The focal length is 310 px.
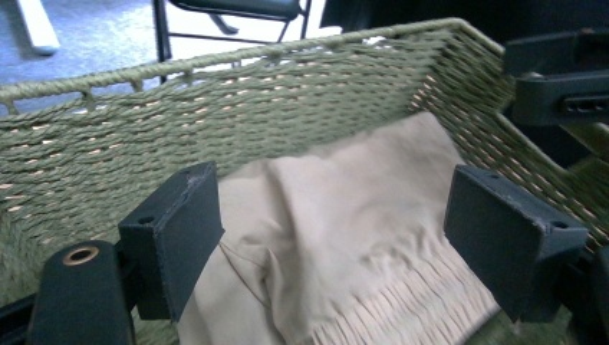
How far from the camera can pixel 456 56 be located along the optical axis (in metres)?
0.312

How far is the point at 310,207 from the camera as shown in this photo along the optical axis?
8.80 inches

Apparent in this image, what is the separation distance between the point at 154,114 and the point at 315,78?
0.384ft

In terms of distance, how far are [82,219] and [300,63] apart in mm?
174

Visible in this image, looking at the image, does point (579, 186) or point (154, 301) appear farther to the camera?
point (579, 186)

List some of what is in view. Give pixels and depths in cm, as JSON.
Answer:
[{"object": "cloth", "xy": [372, 173], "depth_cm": 28.5}, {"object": "basket wall", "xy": [216, 101], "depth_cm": 19.3}]

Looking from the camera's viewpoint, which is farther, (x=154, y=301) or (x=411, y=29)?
(x=411, y=29)

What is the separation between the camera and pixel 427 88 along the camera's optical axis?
13.78 inches

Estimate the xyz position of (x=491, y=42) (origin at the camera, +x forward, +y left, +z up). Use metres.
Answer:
(0.285, -0.172, 0.120)

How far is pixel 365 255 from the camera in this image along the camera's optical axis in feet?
0.705

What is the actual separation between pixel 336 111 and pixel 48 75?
1226 millimetres

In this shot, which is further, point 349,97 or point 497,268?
point 349,97

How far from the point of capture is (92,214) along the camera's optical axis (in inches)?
7.78

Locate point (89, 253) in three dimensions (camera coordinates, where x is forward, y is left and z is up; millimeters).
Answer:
(62, 43, -16)

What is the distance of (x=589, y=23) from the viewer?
84.4cm

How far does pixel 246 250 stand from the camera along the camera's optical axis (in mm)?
212

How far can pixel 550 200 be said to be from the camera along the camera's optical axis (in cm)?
28.8

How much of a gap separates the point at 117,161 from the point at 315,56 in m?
0.143
